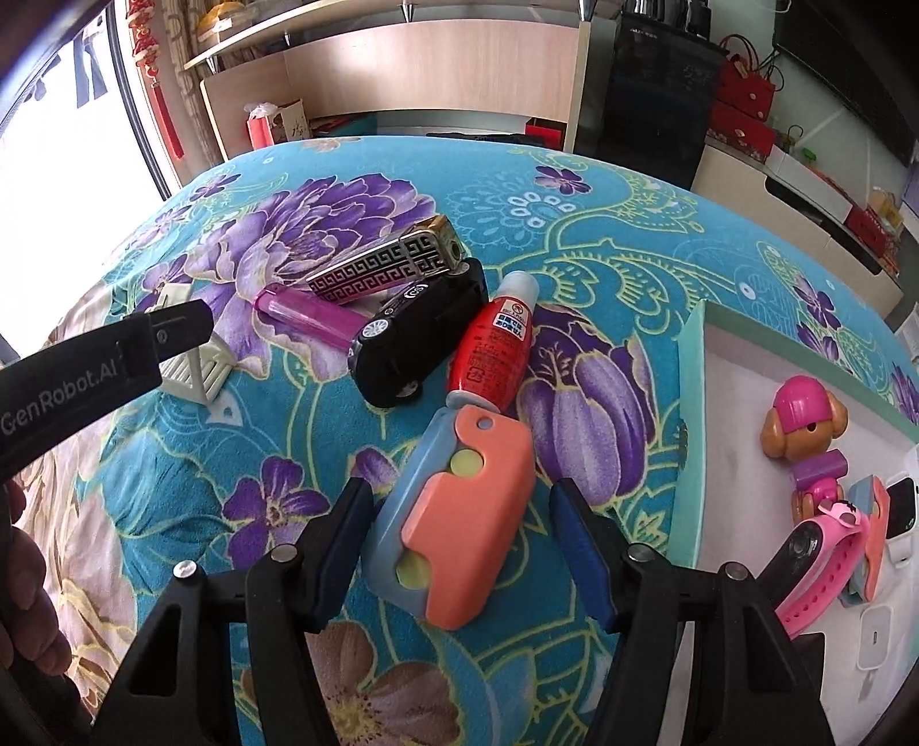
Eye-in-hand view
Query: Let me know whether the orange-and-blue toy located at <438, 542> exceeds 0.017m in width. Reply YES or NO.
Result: YES.
